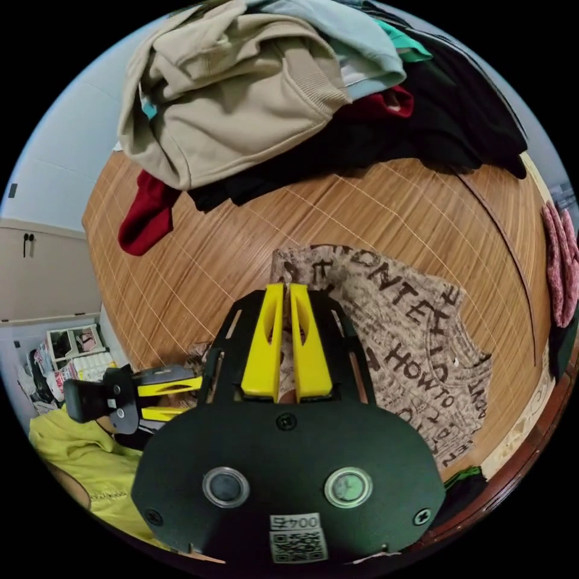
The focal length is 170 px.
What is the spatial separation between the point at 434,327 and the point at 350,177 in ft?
0.802

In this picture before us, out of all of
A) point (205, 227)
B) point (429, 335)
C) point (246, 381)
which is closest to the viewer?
point (246, 381)

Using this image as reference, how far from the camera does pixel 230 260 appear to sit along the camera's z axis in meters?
0.238

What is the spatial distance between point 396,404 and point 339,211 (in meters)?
0.294

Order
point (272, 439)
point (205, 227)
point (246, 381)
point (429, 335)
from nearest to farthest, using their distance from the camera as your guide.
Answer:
1. point (272, 439)
2. point (246, 381)
3. point (429, 335)
4. point (205, 227)

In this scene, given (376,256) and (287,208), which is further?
(287,208)

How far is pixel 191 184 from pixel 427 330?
0.386m

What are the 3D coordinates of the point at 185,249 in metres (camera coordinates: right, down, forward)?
(-0.174, -0.075, 0.251)

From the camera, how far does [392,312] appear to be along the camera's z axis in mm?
194

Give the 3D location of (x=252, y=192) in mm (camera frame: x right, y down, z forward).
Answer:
(-52, -150, 221)

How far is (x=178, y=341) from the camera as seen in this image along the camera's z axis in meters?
0.258

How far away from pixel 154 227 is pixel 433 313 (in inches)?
19.29

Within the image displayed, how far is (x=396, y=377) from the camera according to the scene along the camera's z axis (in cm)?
19.2

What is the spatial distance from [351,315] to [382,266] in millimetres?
70

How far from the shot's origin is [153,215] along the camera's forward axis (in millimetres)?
248

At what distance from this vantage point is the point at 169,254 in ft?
0.843

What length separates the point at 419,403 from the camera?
18.2 centimetres

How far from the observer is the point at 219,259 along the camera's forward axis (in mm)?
241

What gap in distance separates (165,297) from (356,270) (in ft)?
1.028

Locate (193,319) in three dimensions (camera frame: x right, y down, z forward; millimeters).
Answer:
(-156, 44, 251)

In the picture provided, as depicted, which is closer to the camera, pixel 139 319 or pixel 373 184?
pixel 373 184

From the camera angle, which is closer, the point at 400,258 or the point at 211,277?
the point at 400,258

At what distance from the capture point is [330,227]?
21.3 centimetres
